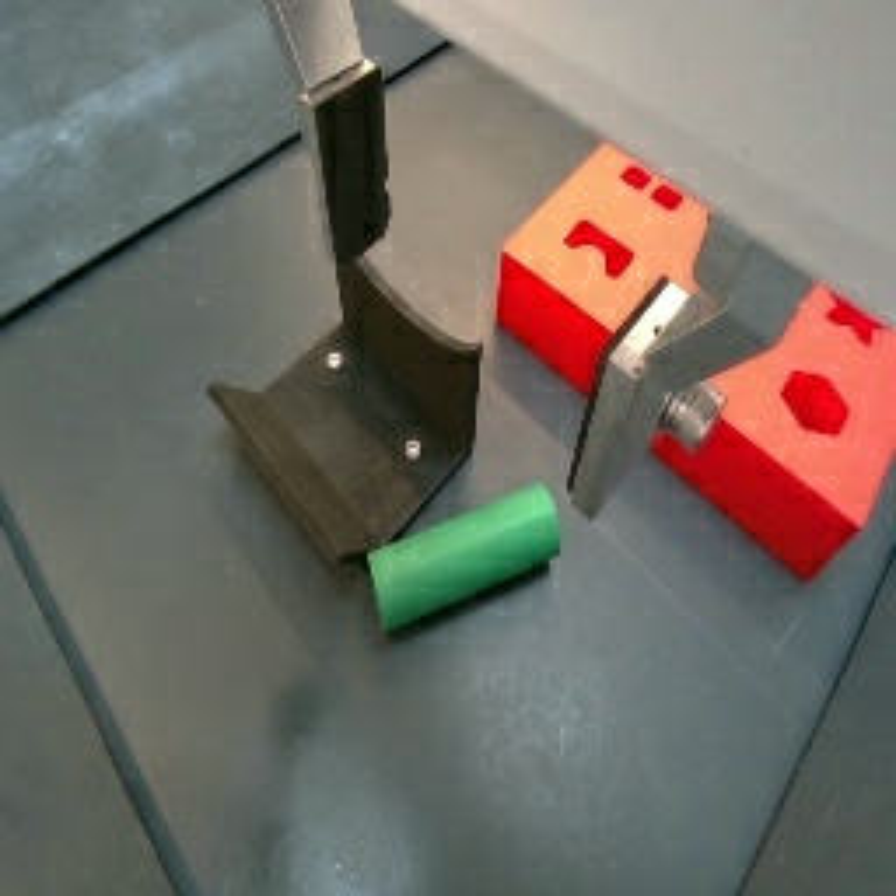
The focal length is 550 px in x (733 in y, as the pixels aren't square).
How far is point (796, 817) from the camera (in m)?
0.24
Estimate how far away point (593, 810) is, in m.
0.26
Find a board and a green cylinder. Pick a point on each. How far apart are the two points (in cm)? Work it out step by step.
Board: pixel (575, 292), depth ≈ 33.6 cm
Green cylinder: pixel (467, 558), depth ≈ 28.0 cm
Offset in the image plane ≈ 13.4 cm
Depth offset = 33.6 - 28.0 = 5.6 cm
Distance = √(offset in the image plane² + depth offset²) = √(13.4² + 5.6²) = 14.5 cm
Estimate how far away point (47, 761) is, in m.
0.24
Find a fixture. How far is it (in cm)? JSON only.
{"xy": [362, 407], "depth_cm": 34.9}
